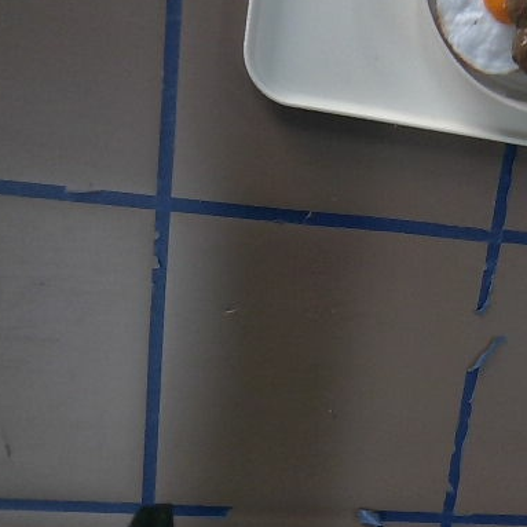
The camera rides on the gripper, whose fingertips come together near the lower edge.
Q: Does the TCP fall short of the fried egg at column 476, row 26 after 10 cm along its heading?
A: yes
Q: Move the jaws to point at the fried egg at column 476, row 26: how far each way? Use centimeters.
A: Move the gripper 9.2 cm to the right and 20.0 cm up.
